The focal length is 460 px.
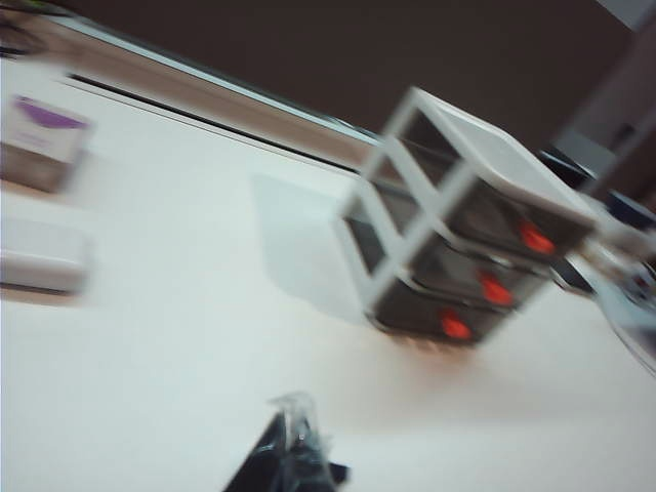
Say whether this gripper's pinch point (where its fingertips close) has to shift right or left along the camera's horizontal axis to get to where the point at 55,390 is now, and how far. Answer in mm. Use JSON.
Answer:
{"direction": "left", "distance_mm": 128}

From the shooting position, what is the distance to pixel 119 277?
0.30 m

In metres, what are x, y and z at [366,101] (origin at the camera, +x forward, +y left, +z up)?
(0.722, -0.046, 0.225)

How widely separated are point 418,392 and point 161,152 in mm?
320

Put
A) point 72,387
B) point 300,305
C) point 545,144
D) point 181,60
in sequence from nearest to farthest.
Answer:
point 72,387
point 300,305
point 181,60
point 545,144

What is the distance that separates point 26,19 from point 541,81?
29.11 inches

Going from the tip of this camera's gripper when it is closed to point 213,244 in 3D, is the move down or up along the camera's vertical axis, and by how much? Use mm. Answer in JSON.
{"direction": "up", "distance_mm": 40}

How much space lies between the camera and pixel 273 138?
0.60m

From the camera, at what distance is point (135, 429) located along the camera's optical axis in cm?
23.2

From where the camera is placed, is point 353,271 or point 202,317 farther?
point 353,271

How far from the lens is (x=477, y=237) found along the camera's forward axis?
35.5 centimetres

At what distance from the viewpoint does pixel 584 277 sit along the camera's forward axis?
809 millimetres

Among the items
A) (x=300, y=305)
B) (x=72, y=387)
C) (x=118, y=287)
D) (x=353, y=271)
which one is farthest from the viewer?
(x=353, y=271)

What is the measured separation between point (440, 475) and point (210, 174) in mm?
330

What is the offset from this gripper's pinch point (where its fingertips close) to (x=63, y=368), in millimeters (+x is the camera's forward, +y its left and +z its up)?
(144, 130, -24)

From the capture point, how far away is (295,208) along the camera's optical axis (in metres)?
0.49

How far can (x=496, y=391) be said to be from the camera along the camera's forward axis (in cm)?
40.9

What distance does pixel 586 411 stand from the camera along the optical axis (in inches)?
17.99

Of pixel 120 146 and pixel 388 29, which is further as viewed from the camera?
pixel 388 29

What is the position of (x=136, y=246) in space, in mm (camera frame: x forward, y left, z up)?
(332, 142, 1)

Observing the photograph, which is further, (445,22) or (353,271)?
(445,22)

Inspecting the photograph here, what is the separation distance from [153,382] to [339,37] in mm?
544

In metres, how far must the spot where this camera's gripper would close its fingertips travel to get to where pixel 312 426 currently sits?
0.20

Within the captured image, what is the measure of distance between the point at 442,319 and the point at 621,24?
657 mm

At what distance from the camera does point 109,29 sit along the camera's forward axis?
1.874 ft

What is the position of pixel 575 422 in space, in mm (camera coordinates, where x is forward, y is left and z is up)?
(432, -221, -162)

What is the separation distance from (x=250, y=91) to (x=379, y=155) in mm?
288
